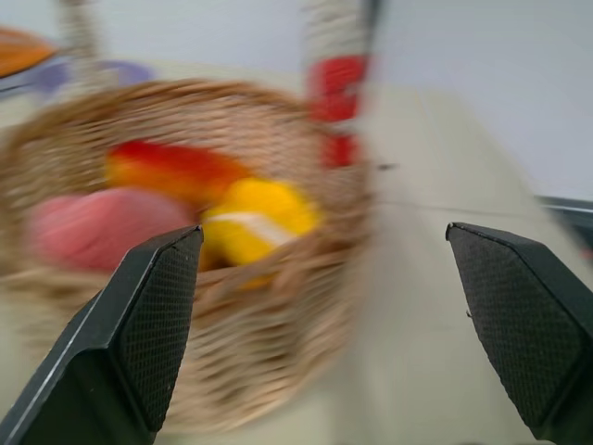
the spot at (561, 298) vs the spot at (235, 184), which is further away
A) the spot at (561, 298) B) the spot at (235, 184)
B
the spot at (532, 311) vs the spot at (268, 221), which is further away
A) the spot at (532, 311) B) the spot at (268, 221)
B
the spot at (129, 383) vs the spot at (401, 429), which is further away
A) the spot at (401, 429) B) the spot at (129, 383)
A
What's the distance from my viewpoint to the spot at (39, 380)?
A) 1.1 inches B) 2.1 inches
B
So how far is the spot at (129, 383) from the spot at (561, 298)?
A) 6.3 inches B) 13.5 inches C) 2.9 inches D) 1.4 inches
C
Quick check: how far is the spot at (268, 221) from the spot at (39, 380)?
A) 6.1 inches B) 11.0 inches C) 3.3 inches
A
